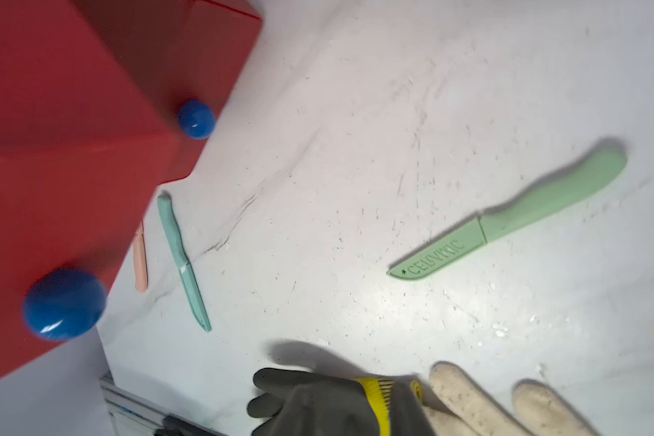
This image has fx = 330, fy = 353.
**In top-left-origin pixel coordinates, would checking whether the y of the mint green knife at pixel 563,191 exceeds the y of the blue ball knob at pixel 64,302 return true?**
No

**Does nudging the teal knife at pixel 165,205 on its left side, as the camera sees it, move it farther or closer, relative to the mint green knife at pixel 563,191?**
Closer

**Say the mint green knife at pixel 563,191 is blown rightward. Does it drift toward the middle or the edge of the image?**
The edge

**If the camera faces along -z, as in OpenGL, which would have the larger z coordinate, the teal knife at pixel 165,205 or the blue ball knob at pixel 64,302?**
The blue ball knob

